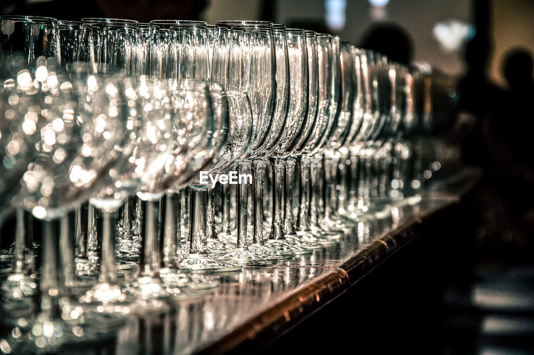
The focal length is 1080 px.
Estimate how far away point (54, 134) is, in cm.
63.1
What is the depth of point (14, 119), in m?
0.621
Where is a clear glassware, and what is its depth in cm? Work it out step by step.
Pixel: (55, 200)
Endpoints: (57, 69), (57, 345)
Size in pixels = 345 − 69 = 276 px
Actual size ≈ 16.3 cm
Distance = focal length × actual size ÷ size in pixels = 1080 × 16.3 ÷ 276 = 63.8 cm
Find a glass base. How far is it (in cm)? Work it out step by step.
Pixel: (205, 264)
Endpoints: (178, 262), (240, 267)
Size in pixels = √((240 − 178)² + (267 − 262)²) = 62 px
Actual size ≈ 4.7 cm
Distance = focal length × actual size ÷ size in pixels = 1080 × 4.7 ÷ 62 = 81.9 cm
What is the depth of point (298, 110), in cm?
95.1
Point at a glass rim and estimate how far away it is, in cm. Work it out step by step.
Pixel: (108, 21)
Endpoints: (81, 20), (138, 22)
Size in pixels = √((138 − 81)² + (22 − 20)²) = 57 px
Actual size ≈ 4.6 cm
Distance = focal length × actual size ÷ size in pixels = 1080 × 4.6 ÷ 57 = 87.2 cm
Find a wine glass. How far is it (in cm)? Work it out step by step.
Pixel: (261, 96)
Endpoints: (248, 21), (255, 263)
Size in pixels = √((255 − 248)² + (263 − 21)²) = 242 px
Actual size ≈ 19.9 cm
Distance = focal length × actual size ÷ size in pixels = 1080 × 19.9 ÷ 242 = 88.8 cm
